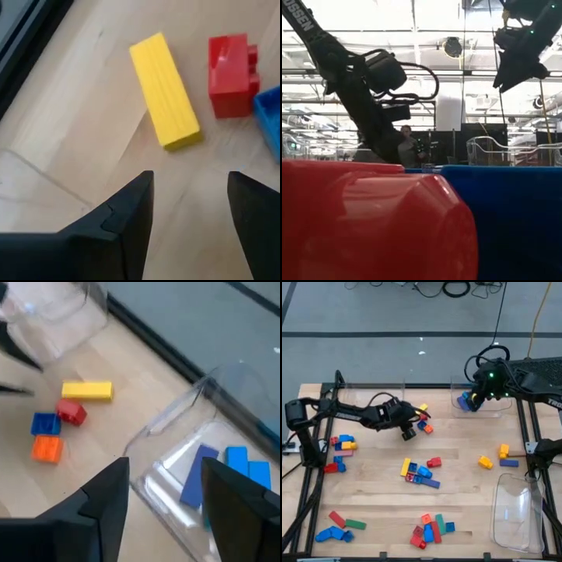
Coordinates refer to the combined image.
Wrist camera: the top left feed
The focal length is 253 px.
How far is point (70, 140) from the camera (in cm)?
16.6
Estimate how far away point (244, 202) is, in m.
0.09
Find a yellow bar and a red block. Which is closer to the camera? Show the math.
Yellow bar: pixel (165, 92), depth ≈ 13.9 cm
Red block: pixel (232, 76), depth ≈ 11.4 cm
Depths: 11.4 < 13.9
Answer: red block
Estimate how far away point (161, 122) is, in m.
0.14
